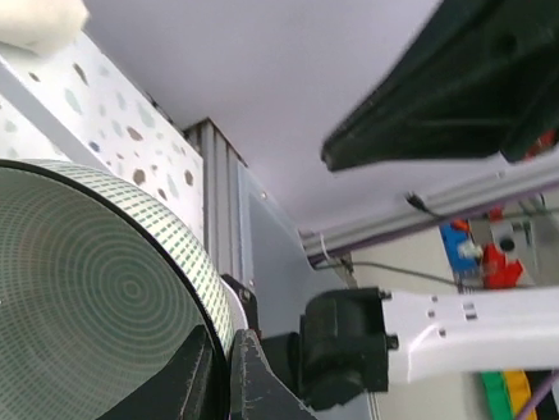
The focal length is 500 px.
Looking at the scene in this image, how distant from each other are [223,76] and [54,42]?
231 millimetres

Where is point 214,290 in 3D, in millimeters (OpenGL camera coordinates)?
(-17, -20, -125)

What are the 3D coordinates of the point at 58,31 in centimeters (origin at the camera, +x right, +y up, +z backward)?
(-14.8, 11.8, -33.3)

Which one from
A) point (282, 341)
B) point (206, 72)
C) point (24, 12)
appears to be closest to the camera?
point (24, 12)

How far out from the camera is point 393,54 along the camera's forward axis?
548mm

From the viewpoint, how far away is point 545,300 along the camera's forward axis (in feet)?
1.288

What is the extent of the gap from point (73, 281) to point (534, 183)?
68.5 centimetres

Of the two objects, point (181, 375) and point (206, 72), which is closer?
point (181, 375)

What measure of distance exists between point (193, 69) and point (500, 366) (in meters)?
0.407

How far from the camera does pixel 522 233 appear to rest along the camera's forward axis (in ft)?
2.812

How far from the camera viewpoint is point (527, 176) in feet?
2.322

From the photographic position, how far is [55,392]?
0.164 metres

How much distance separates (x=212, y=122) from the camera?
605 mm

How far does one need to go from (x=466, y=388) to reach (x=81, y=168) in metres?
2.372

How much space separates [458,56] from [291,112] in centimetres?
41.0

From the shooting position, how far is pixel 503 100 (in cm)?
21.8

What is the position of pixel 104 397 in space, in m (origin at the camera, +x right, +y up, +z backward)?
(-0.061, -0.065, -0.166)

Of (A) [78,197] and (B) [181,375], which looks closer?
(B) [181,375]

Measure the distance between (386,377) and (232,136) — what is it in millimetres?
354

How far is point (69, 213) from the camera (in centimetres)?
14.8

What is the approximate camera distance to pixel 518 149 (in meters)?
0.228

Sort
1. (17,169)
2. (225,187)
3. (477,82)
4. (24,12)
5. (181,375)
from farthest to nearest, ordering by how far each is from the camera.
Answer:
(225,187), (24,12), (477,82), (17,169), (181,375)

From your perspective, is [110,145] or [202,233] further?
[202,233]
